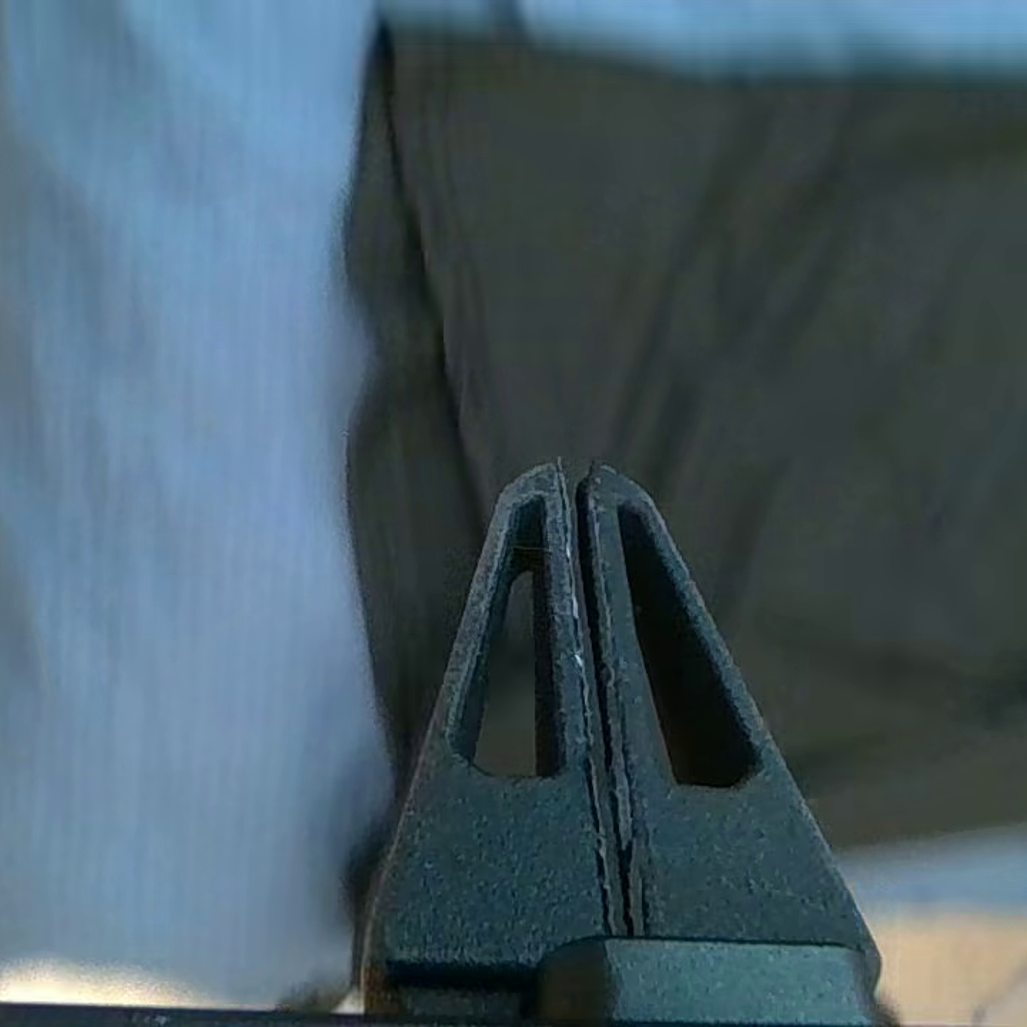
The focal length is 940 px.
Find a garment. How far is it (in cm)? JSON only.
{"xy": [765, 290], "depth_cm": 33.7}
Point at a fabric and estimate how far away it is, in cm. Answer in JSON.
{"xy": [130, 782], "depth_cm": 31.1}
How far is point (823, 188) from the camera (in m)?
0.349
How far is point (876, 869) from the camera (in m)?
0.391
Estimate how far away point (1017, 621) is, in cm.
37.2
